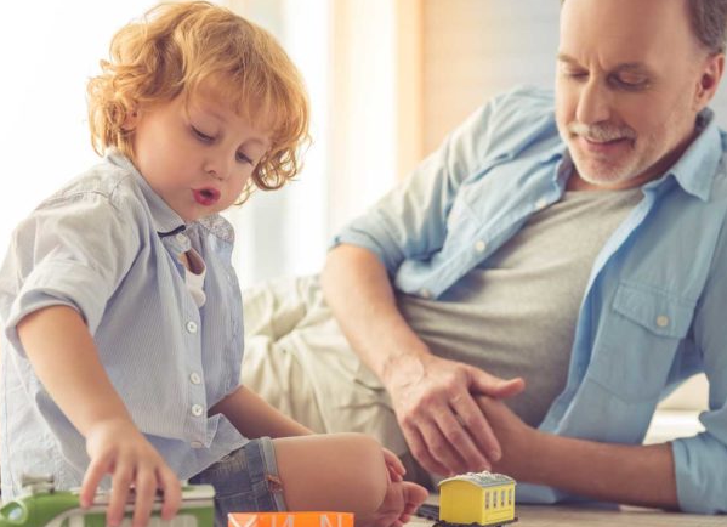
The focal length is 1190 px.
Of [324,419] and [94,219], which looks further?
[324,419]

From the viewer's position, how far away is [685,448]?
1.68 meters

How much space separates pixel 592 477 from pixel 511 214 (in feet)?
1.47

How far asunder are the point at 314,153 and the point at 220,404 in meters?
2.98

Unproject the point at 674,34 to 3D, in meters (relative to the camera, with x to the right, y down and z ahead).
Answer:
(0.45, -0.33, 1.72)

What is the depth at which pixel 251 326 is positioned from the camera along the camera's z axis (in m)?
2.23

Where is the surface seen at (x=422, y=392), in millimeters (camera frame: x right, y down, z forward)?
(81, 175, 1608)

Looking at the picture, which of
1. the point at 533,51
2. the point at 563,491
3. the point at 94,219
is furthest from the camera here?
the point at 533,51

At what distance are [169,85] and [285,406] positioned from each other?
2.59ft

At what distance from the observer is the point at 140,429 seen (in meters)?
1.17

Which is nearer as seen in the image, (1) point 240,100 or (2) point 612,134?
(1) point 240,100

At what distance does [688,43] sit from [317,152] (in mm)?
2704

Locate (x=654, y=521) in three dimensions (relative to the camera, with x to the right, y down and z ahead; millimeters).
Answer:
(390, 346, 1584)

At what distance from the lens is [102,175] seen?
3.96 feet

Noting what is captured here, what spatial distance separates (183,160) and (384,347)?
630mm

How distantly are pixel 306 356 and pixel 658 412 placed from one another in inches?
85.0

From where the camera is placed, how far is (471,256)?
190 cm

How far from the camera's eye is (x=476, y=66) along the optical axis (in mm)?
5133

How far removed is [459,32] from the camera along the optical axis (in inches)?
204

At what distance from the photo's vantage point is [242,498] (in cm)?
128

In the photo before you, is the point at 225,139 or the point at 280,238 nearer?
the point at 225,139

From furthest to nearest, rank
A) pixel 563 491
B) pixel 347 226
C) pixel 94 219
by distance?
1. pixel 347 226
2. pixel 563 491
3. pixel 94 219

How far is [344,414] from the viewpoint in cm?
188
